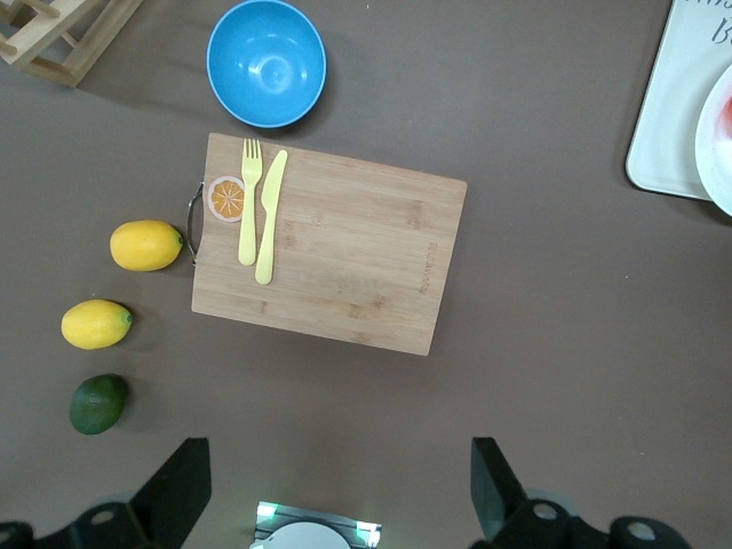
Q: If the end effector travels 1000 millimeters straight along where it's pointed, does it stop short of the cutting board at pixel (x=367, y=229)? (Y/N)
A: N
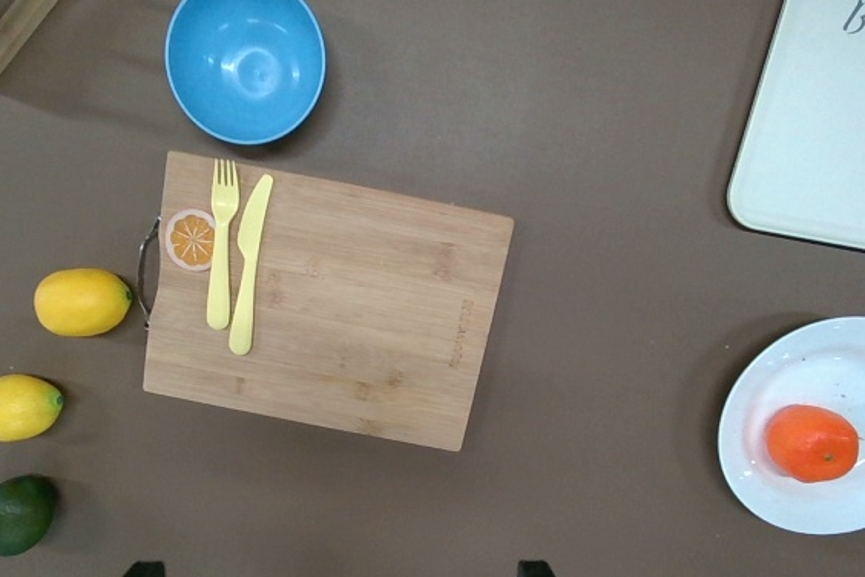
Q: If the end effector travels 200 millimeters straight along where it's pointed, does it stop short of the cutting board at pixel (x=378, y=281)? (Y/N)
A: Y
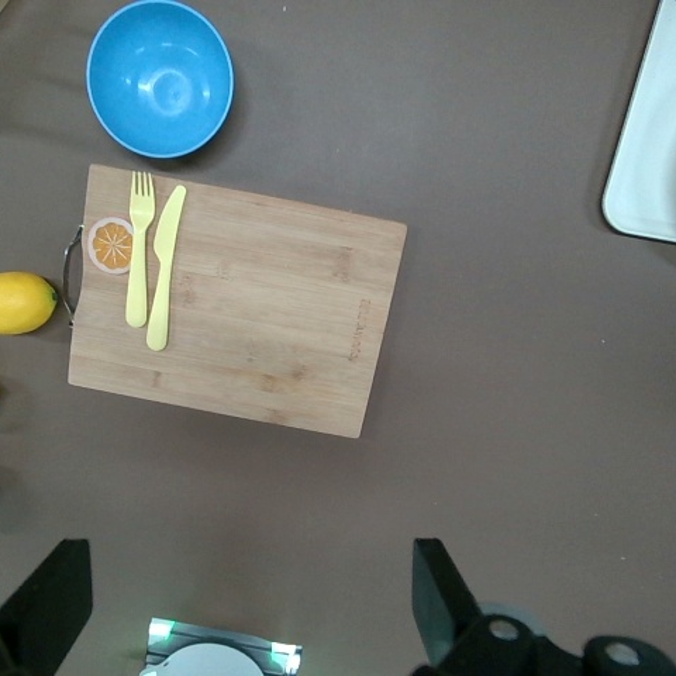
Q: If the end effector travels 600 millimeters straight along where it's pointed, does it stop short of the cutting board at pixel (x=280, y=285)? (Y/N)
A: N
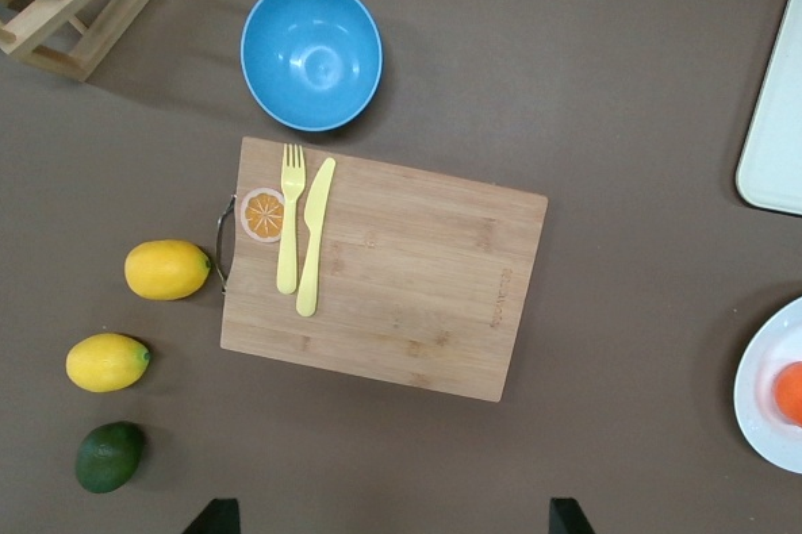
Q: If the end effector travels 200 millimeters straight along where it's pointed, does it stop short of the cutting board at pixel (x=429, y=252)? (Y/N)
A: Y
